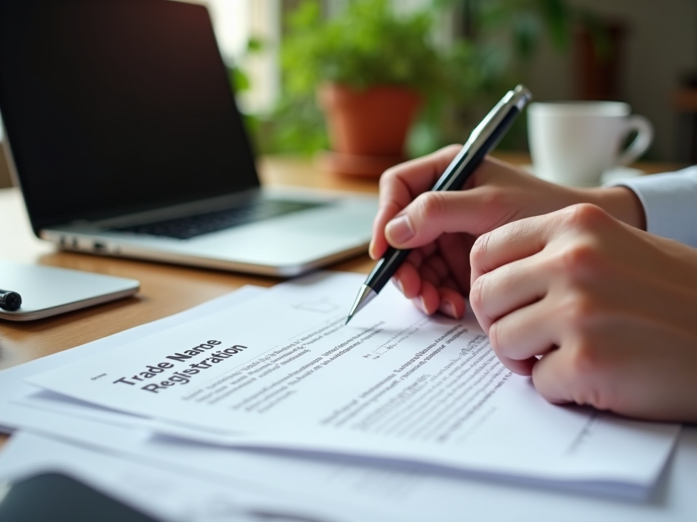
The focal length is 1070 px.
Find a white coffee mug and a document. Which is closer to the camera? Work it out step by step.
White coffee mug: pixel (583, 139), depth ≈ 95.0 cm
Document: pixel (361, 389), depth ≈ 56.3 cm
Compare the depths: 56.3 < 95.0
Answer: document
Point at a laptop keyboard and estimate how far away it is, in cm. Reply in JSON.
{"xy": [220, 218], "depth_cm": 82.6}
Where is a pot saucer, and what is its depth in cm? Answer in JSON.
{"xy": [355, 164], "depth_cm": 111.7}
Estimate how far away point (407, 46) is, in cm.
111.1
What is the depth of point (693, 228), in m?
0.728
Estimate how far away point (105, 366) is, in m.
0.581
